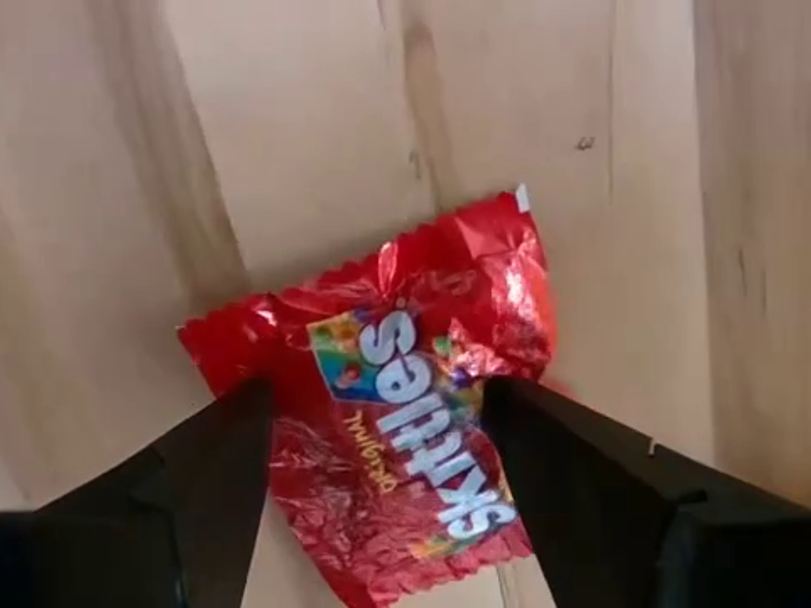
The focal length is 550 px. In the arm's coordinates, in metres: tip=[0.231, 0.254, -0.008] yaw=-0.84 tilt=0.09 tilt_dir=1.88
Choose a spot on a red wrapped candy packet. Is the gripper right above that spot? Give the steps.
Red wrapped candy packet: pixel (381, 406)
Spot straight below the gripper: (393, 396)
Error right in the image ~ -0.004 m
Error up in the image ~ 0.001 m
Image right, in the arm's axes = (cos(yaw), sin(yaw)) = (cos(-0.84), sin(-0.84)) = (0.667, -0.745)
Image up, in the arm's axes = (-sin(yaw), cos(yaw)) = (0.745, 0.667)
Move = error right * image right + error up * image up = -0.004 * (0.667, -0.745) + 0.001 * (0.745, 0.667) = (-0.002, 0.004) m
Target = tip + move = (0.231, 0.254) + (-0.002, 0.004) = (0.229, 0.258) m
Length of the move = sqrt((-0.002)**2 + 0.004**2) = 0.004 m
Lined up (within 0.02 m)? 0.004 < 0.02, so yes
